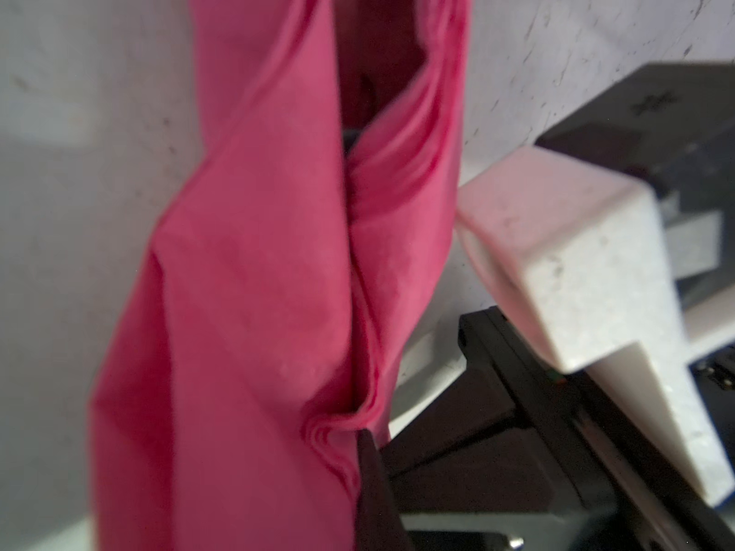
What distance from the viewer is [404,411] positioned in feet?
0.497

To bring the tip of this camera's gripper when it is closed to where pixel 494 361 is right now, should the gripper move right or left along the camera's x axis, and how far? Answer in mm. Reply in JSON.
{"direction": "right", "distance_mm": 50}

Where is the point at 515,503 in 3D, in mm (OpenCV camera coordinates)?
(37, 54, 82)

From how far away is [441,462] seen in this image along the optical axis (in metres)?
0.096

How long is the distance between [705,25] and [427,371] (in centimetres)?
24.3

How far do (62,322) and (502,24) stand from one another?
118 millimetres

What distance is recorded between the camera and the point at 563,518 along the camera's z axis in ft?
0.255

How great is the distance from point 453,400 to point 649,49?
17.9 centimetres

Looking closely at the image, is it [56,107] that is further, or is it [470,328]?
[470,328]

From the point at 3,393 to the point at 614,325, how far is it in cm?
10.0

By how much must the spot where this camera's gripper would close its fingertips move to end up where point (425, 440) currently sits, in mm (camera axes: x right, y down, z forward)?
(24, 0, 8)

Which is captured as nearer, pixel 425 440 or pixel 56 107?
pixel 56 107

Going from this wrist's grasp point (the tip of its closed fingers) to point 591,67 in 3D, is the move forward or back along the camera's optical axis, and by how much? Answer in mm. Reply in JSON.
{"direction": "forward", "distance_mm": 29}

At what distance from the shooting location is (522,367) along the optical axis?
0.109 m

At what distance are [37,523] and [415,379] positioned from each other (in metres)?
0.122

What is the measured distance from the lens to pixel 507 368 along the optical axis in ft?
0.359

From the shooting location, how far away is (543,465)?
0.084 m

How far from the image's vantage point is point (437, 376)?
6.23 inches

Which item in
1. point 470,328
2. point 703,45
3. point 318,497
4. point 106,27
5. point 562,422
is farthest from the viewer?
point 703,45

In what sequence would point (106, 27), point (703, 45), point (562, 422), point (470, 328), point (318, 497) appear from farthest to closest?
1. point (703, 45)
2. point (470, 328)
3. point (562, 422)
4. point (318, 497)
5. point (106, 27)

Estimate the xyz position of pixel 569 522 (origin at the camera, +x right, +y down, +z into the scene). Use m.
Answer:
(0.049, 0.056, 0.079)

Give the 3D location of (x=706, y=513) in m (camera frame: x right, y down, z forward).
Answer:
(0.078, 0.051, 0.075)

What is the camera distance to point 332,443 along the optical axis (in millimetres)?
71

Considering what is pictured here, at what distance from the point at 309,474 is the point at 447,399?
6.0cm

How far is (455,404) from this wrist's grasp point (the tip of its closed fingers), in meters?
0.037

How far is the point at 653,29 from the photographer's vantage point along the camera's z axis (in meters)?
0.144

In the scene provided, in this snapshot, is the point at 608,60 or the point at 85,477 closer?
the point at 85,477
